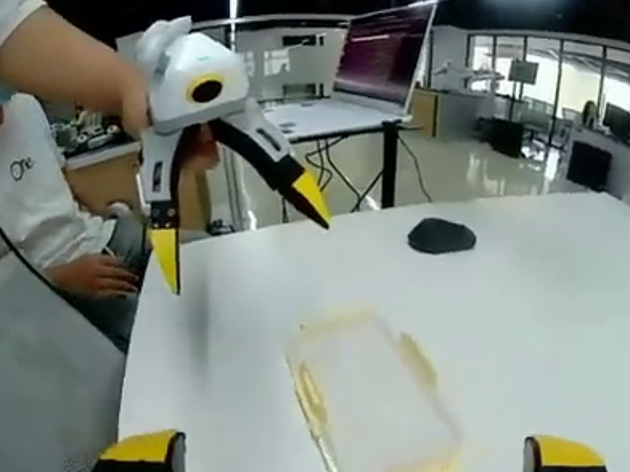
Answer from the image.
Please tell me the depth of the spot at pixel (179, 426) as seen from the camera. Use cm. Roughly is fine.
approx. 24 cm

Compute the norm of the vector from the spot at pixel (179, 426) to the spot at pixel (592, 281). Use cm. Roughly is fine.
approx. 55 cm

I want to know how far the spot at pixel (359, 7) is from the camera. Use cm. Roughly is fine.
approx. 420 cm

